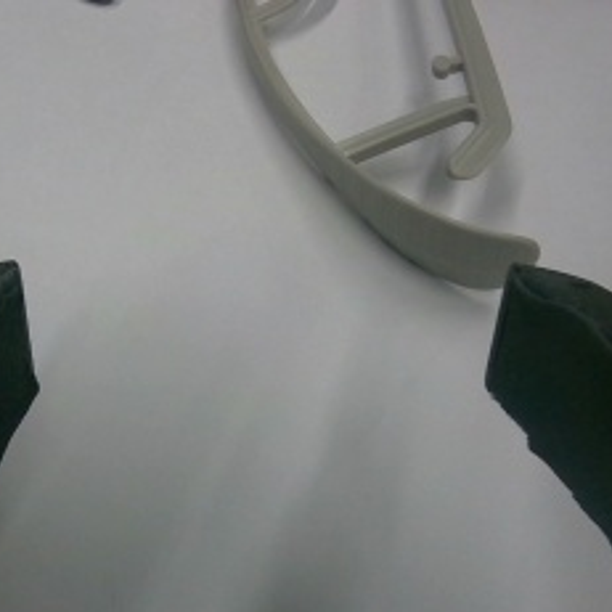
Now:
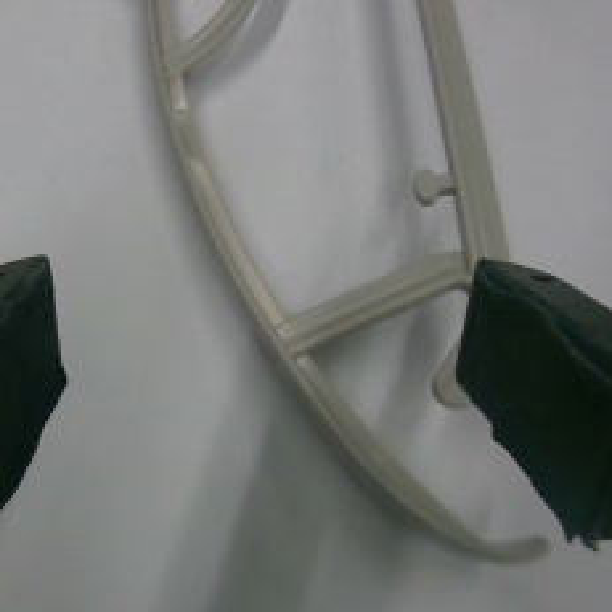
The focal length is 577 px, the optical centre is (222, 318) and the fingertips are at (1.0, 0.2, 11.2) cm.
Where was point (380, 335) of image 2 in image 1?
[411, 162]
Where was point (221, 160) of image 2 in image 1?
[285, 73]
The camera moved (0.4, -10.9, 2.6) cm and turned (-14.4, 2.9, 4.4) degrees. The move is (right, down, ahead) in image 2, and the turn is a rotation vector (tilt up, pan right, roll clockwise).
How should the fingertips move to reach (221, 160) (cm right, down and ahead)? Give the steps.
In image 1: (285, 73)
Lens distortion: small
With the camera's turn undone = (285, 73) rotated by (14.4, -2.9, -4.4) degrees = (235, -126)
Shift in y = -126 - 160 = -286 px
Pixels from centre = -126 - 318 = -444 px
Depth = (focal length * move down - pixels from centre * move ahead) / shift = (577 * (-10.9) - (-444) * 2.6) / (-286) = (-6289.3 - (-1154.4)) / (-286) = -5134.9 / (-286) = 18.0 cm
Right of the camera = (x - centre x) * depth / focal length = (221 - 222) * 18.0 / 577 = 0.0 cm
Down from the camera = (y - centre y) * depth / focal length = (160 - 318) * 18.0 / 577 = -4.9 cm
From the fingertips = (right, down, depth) - fingertips = (0.0, -4.9, 18.0) - (1.0, 0.2, 11.2) = (-1.0, -5.1, 6.8) cm
Would closing now pinch that exact spot? no
